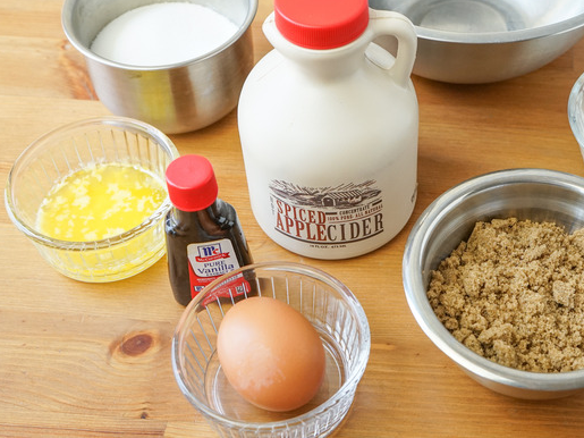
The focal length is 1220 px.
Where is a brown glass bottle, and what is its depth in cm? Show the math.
Position in the image: (200, 229)
Opposite edges: (191, 156), (206, 285)
Span in pixels = √((206 - 191)² + (285 - 156)²) = 130 px
True span ≈ 5.8 cm
Depth = focal length · true span / span in pixels = 1220 · 5.8 / 130 = 54.4 cm
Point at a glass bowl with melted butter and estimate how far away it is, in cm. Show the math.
Position in the image: (94, 196)
Opposite edges: (51, 264), (142, 124)
Span in pixels = √((142 - 51)² + (264 - 124)²) = 167 px
True span ≈ 8.2 cm
Depth = focal length · true span / span in pixels = 1220 · 8.2 / 167 = 59.9 cm
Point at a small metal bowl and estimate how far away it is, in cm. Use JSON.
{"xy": [568, 215], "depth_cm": 58.4}
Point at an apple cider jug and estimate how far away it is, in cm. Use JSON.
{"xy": [331, 120], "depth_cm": 53.6}
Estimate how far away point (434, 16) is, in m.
0.697
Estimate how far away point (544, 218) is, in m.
0.590
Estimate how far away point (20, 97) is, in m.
0.659
